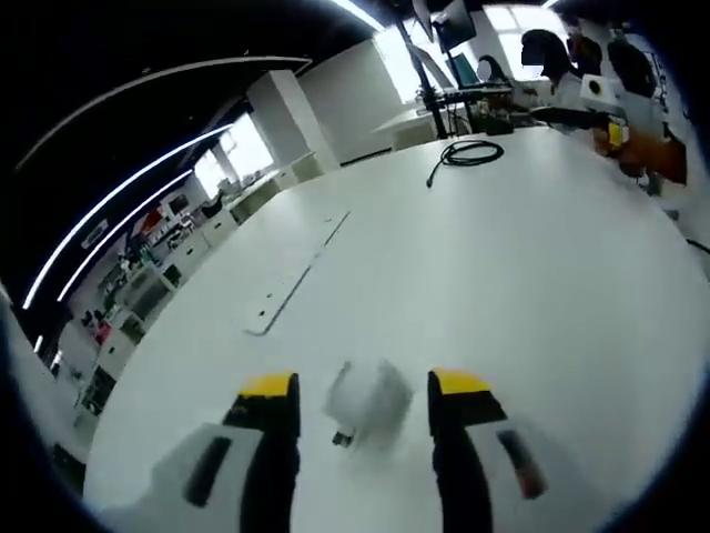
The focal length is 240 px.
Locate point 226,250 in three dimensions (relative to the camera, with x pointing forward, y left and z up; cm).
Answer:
(65.7, 42.2, 4.7)

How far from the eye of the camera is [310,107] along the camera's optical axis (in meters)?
3.772

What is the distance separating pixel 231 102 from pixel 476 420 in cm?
554.7

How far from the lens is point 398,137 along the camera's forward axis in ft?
6.497

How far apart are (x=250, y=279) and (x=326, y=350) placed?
271 millimetres

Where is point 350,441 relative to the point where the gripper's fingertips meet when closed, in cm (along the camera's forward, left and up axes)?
(0.9, 0.4, -7.6)

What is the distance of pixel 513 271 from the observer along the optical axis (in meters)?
0.190

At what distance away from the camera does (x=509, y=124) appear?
50.8 cm

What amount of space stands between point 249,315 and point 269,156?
530.9cm

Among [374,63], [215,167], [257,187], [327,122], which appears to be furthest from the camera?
[215,167]

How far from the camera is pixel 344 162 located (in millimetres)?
5131

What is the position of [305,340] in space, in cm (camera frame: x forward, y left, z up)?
(23.6, 5.8, -8.0)

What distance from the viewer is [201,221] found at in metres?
2.691

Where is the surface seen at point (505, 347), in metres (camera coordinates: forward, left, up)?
(0.143, -0.109, -0.061)

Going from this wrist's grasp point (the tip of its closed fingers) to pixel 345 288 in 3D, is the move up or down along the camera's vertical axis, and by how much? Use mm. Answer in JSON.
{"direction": "up", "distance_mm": 23}

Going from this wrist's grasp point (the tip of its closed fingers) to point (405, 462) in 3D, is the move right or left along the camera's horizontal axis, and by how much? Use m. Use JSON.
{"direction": "right", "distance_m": 0.032}

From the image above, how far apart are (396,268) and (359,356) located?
115 millimetres

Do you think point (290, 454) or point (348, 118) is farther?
point (348, 118)

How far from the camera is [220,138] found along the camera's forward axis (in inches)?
182.35

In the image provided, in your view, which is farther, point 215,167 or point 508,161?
point 215,167

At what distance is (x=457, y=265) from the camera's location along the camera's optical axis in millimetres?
230

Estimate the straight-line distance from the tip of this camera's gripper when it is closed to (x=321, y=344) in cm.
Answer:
11.0

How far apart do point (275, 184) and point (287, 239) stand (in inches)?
101.48

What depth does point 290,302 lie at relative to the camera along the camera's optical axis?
0.989 feet

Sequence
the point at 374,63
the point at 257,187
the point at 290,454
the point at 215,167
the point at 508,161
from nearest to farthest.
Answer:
1. the point at 290,454
2. the point at 508,161
3. the point at 257,187
4. the point at 374,63
5. the point at 215,167

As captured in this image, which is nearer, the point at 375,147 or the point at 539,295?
the point at 539,295

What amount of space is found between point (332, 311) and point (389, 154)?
644mm
